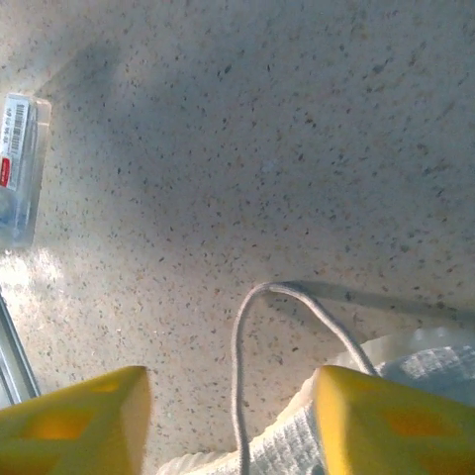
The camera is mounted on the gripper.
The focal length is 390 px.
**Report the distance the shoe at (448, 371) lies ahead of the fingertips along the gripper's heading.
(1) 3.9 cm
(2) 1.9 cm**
(1)

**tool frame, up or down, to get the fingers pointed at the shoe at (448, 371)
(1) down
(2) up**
(1)

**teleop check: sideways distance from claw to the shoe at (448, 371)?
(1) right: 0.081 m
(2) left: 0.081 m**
(1)

